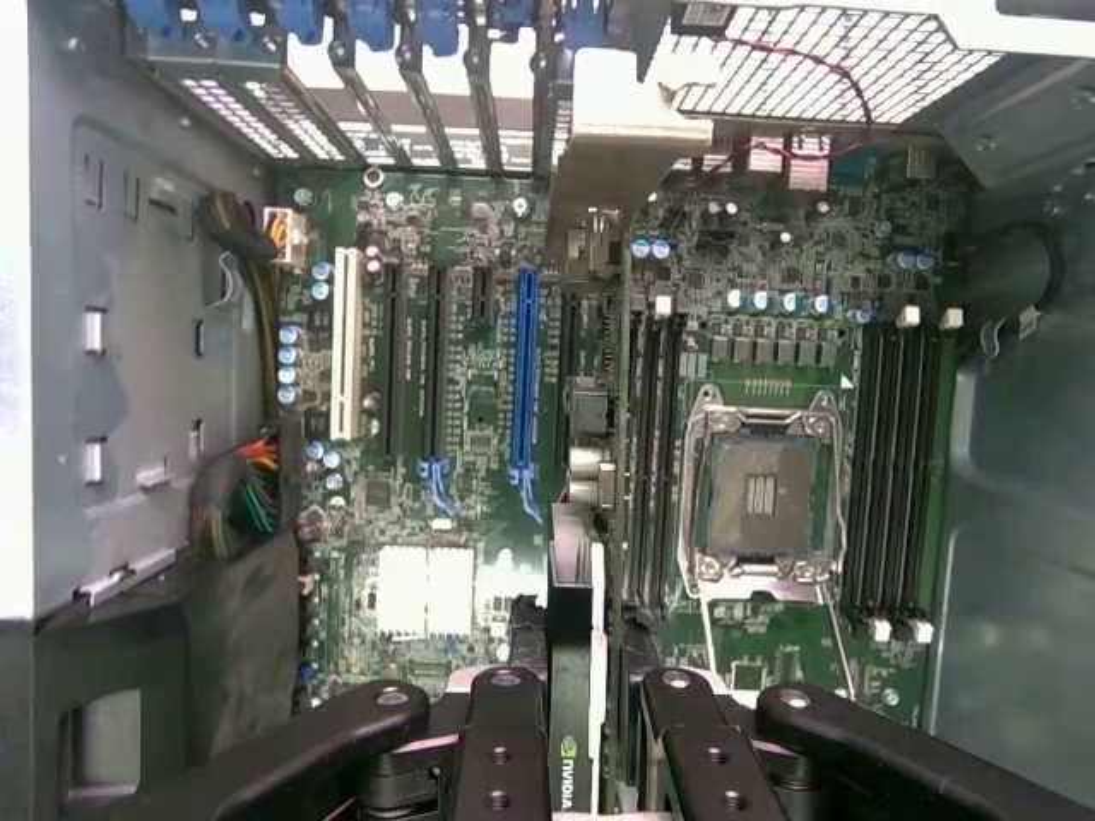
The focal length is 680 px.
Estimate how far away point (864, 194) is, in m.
0.314
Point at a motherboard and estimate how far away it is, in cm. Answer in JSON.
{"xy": [781, 308], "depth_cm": 31.5}
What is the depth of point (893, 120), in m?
0.270
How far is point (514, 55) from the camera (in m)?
0.202
